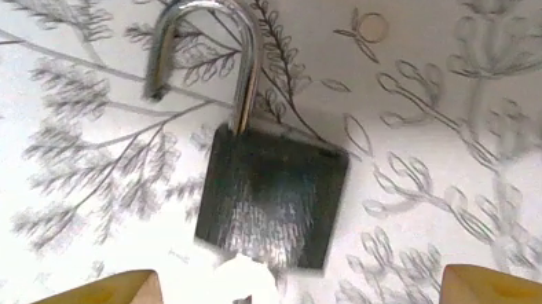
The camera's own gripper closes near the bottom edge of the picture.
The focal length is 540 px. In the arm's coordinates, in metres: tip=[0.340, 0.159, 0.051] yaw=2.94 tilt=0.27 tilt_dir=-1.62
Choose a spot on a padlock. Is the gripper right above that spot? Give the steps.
Padlock: at (270, 198)
Where the gripper would land: (306, 222)
Gap right in the image ≈ -0.008 m
Gap up in the image ≈ 0.006 m
Image right, in the arm's axes = (cos(yaw), sin(yaw)) = (cos(2.94), sin(2.94)) = (-0.980, 0.200)
Image up, in the arm's axes = (-sin(yaw), cos(yaw)) = (-0.200, -0.980)
Move = gap right * image right + gap up * image up = -0.008 * (-0.980, 0.200) + 0.006 * (-0.200, -0.980) = (0.007, -0.007) m
Goal = tip + move = (0.340, 0.159) + (0.007, -0.007) = (0.347, 0.152) m
Distance to move = sqrt(0.007^2 + (-0.007)^2) = 0.010 m
Lined up (within 0.02 m)? 0.010 < 0.02, so yes
